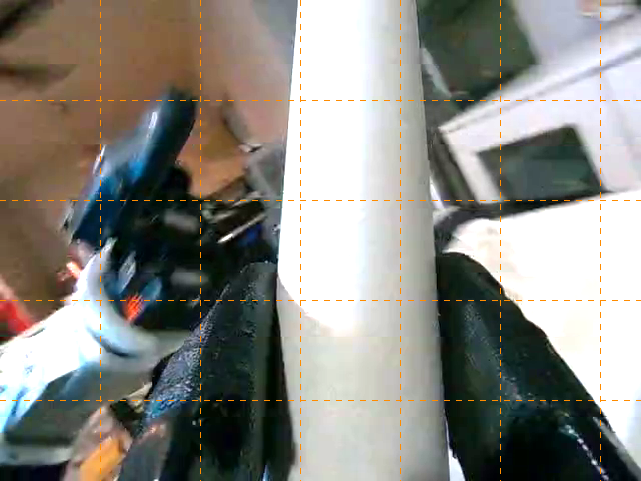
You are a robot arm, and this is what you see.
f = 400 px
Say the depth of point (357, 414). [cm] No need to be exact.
approximately 7 centimeters
